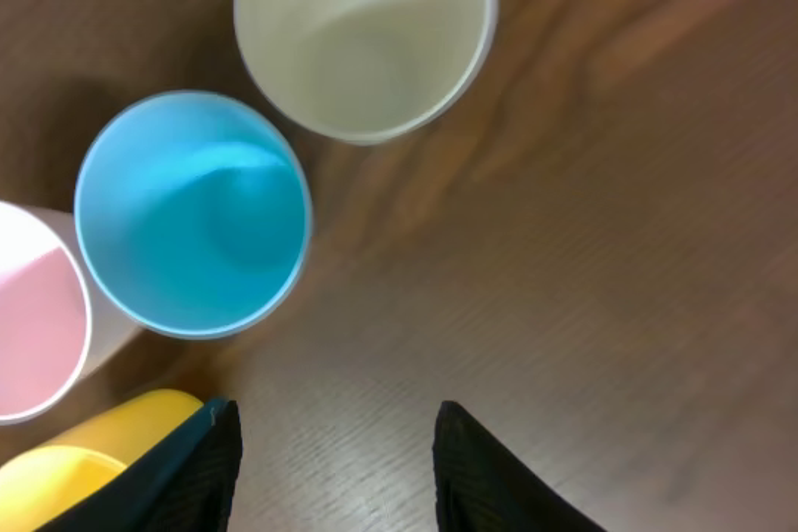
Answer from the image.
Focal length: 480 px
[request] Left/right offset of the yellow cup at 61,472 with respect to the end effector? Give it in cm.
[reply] Something like 9.8 cm to the left.
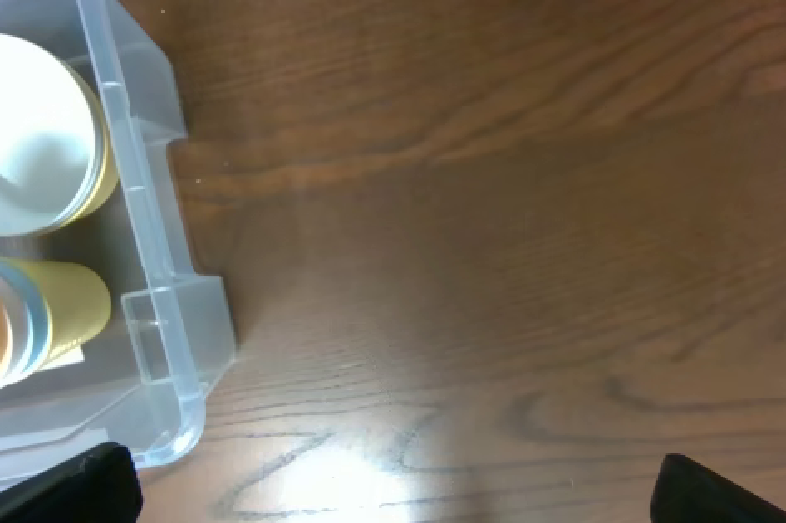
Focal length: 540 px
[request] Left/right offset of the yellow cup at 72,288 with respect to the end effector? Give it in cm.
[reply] Something like 20.5 cm to the left.
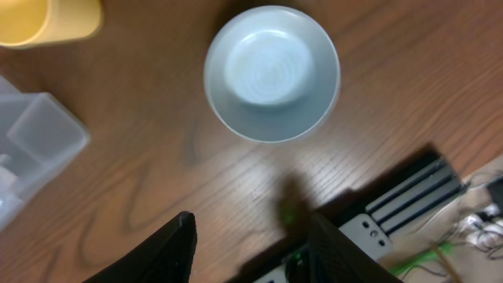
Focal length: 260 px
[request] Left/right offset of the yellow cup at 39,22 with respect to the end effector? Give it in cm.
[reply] Something like 15.8 cm to the left.
